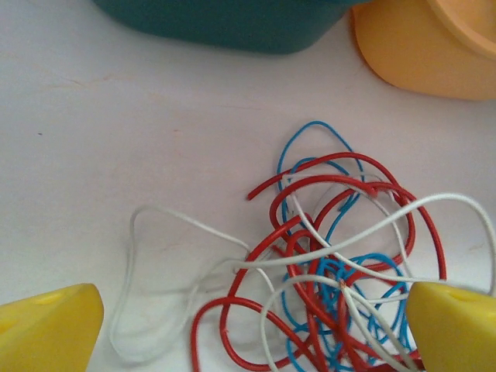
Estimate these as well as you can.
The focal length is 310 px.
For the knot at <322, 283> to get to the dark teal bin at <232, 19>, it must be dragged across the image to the left.
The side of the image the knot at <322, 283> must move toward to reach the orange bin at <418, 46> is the right.
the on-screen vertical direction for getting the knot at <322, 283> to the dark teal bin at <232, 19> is up
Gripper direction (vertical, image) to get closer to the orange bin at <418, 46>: up.
